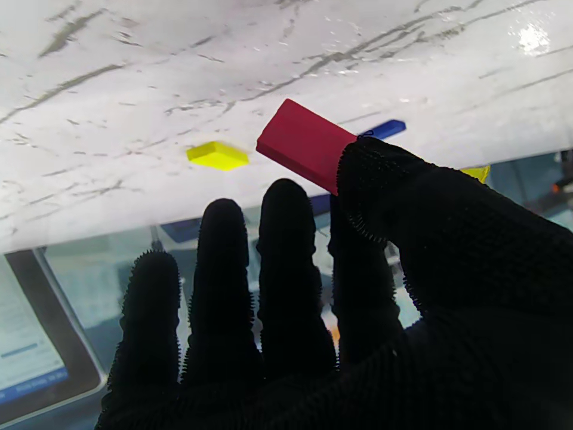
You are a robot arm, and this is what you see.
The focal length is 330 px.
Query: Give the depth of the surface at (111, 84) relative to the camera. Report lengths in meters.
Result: It's 0.109 meters away.
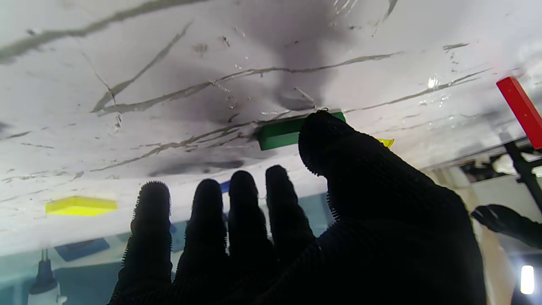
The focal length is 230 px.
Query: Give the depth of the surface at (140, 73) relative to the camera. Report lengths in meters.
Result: It's 0.062 meters away.
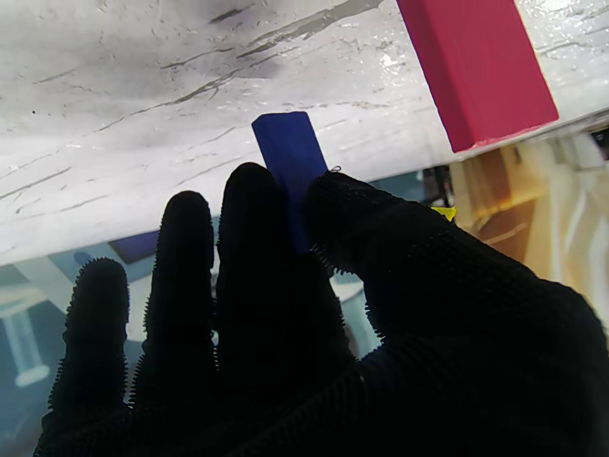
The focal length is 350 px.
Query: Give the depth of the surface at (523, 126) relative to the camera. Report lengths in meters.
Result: It's 0.070 meters away.
